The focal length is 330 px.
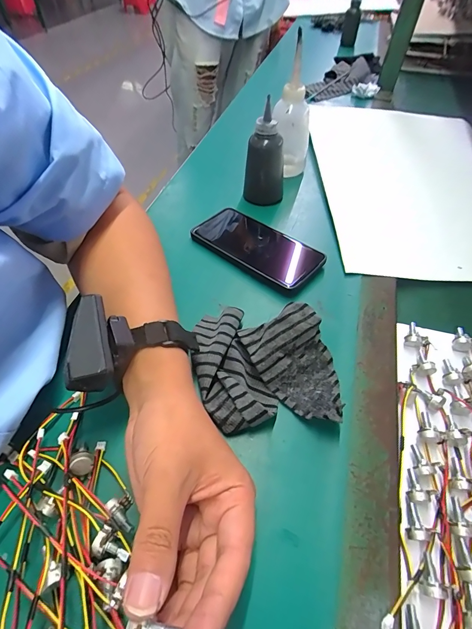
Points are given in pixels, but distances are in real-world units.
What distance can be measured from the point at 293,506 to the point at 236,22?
127.1 cm

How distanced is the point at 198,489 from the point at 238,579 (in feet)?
0.166

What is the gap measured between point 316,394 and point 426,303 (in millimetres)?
248

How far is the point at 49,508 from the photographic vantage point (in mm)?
228

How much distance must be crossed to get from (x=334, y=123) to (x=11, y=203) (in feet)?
2.739

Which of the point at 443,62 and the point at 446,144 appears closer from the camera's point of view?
the point at 446,144

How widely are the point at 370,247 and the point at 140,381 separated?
1295mm

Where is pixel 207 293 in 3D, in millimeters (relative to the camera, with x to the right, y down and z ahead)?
(-83, -63, 976)

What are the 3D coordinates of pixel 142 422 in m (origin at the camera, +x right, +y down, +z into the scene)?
(-0.061, 0.071, 0.217)

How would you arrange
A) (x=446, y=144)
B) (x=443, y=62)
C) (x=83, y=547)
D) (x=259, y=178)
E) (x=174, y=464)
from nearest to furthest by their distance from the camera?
(x=174, y=464), (x=83, y=547), (x=259, y=178), (x=446, y=144), (x=443, y=62)

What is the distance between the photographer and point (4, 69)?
201 millimetres

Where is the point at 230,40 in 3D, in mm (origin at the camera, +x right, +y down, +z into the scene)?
(-16, -834, 1007)

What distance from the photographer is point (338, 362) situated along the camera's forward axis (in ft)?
1.064

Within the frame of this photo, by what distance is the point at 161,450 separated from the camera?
0.196 metres

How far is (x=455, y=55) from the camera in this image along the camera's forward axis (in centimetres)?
101.8

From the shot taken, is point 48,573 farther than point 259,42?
No

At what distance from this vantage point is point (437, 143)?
32.15 inches

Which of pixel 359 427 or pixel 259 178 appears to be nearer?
pixel 359 427

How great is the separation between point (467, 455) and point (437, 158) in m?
0.866

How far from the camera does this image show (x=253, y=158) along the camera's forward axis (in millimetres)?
463

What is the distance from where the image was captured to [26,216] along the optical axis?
0.262m

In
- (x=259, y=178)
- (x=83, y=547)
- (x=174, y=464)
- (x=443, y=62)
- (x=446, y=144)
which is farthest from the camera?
(x=443, y=62)

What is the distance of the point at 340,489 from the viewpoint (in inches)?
10.04
